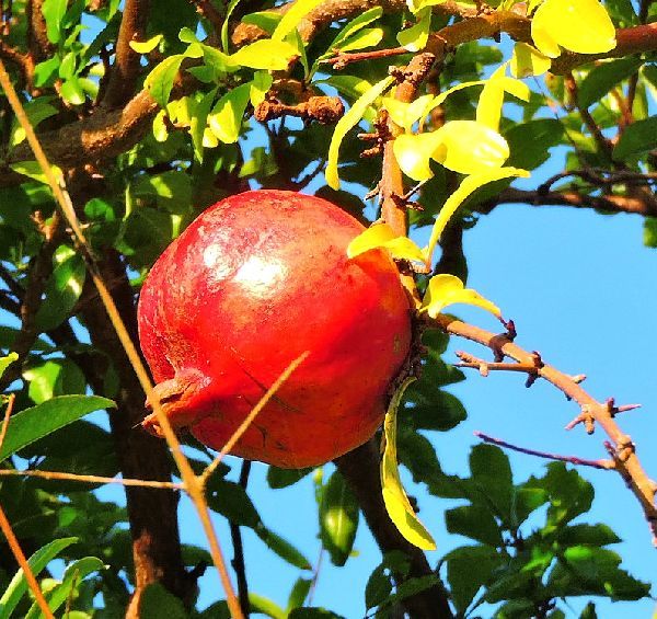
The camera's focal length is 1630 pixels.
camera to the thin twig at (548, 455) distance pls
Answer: The depth is 49.9 centimeters.
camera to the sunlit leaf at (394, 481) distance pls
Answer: The depth is 52.7 centimeters.
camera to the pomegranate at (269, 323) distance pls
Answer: The depth is 51.0 centimeters.
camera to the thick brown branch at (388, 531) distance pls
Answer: The depth is 83.7 centimeters.
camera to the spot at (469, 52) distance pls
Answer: The depth is 87.0 centimeters.
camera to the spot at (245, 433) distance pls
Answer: The depth is 53.1 centimeters.
